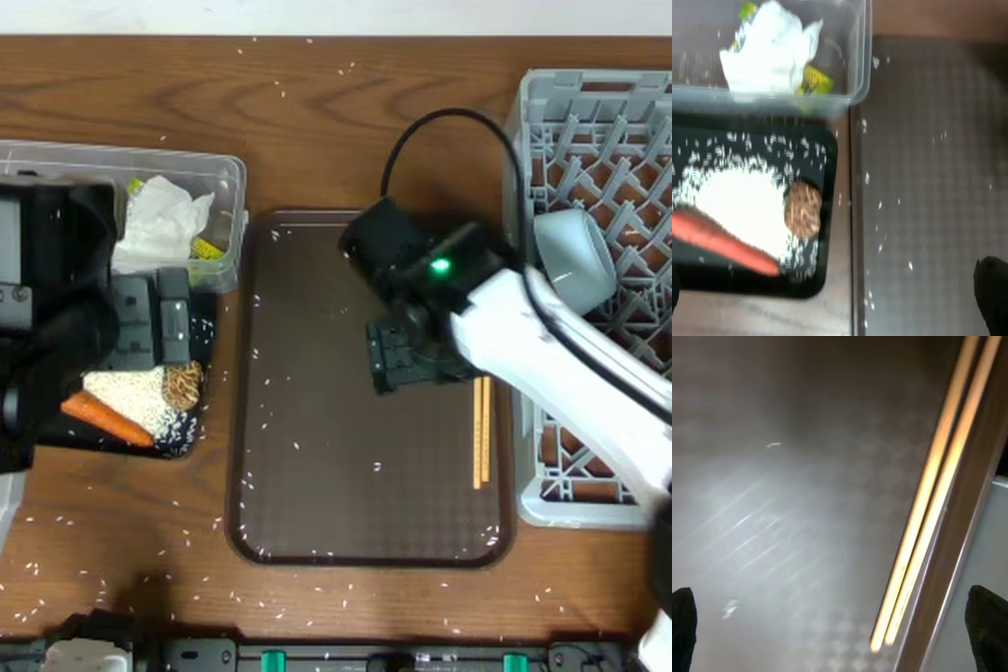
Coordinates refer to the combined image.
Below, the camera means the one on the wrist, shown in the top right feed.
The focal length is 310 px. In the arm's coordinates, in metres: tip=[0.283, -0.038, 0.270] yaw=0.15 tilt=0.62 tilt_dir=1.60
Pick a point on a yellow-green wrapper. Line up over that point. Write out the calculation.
Yellow-green wrapper: at (817, 80)
Where the gripper would land: (805, 229)
Offset right in the picture ~ 0.010 m
Offset up in the picture ~ 0.180 m
Picture right, in the arm's axes = (cos(yaw), sin(yaw)) = (cos(0.15), sin(0.15)) = (0.989, 0.149)
Picture up, in the arm's axes = (-sin(yaw), cos(yaw)) = (-0.149, 0.989)
Move = offset right * picture right + offset up * picture up = 0.010 * (0.989, 0.149) + 0.180 * (-0.149, 0.989) = (-0.017, 0.180) m
New position = tip + move = (0.283, -0.038) + (-0.017, 0.180) = (0.266, 0.142) m
Length of the move = sqrt((-0.017)**2 + 0.180**2) = 0.181 m
Lined up already (within 0.02 m)? 0.181 >= 0.02, so no
